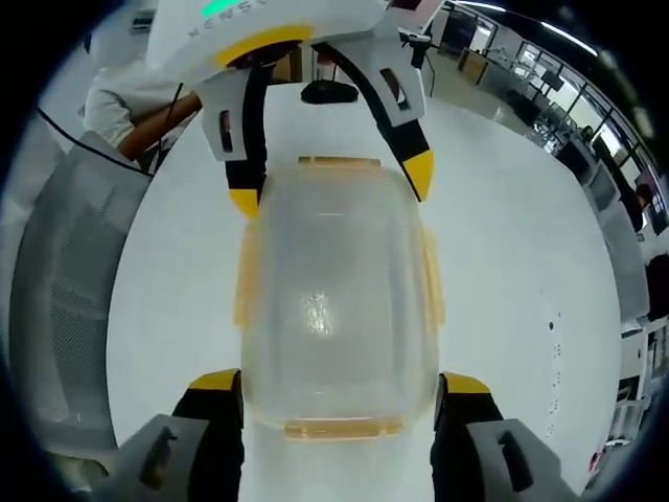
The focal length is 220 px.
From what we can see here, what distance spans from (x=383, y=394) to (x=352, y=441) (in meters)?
0.057

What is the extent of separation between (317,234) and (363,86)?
0.398 feet

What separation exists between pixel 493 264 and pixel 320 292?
0.212 m

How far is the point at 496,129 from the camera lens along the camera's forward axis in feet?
1.192

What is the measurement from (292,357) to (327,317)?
4.0 centimetres

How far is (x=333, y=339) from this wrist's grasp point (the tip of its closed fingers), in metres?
0.031

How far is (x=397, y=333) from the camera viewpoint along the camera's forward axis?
0.157 meters

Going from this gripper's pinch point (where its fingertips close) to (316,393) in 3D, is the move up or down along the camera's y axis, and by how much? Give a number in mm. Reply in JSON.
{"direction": "down", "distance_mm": 35}

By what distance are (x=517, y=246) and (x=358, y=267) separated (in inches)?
9.82

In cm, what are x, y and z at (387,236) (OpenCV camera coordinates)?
(4.4, -2.6, 18.6)

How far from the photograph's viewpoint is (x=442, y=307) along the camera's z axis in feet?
0.642

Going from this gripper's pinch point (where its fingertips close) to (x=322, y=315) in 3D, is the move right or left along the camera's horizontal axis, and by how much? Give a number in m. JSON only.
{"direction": "left", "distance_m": 0.022}

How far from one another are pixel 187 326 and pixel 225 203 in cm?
14.3

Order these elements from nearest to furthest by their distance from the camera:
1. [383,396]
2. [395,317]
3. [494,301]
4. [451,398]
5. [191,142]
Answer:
1. [451,398]
2. [383,396]
3. [395,317]
4. [494,301]
5. [191,142]

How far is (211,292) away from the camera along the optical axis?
18.8cm

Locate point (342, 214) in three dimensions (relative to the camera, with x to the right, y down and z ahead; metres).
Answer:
(0.005, -0.046, 0.189)

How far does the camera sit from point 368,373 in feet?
0.478

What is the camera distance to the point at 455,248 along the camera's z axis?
0.222m

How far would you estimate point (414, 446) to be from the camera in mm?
146

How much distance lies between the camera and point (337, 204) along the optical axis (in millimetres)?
191

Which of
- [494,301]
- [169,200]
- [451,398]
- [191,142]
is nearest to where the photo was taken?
[451,398]

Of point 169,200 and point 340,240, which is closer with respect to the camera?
point 340,240

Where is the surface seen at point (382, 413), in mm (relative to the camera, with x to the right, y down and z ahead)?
(33, 107, 133)

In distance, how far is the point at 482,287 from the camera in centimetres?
20.8

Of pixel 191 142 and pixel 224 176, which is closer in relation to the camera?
pixel 224 176

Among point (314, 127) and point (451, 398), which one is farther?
point (314, 127)

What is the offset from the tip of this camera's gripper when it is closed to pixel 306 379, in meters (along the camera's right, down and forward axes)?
(-0.033, 0.025, 0.016)
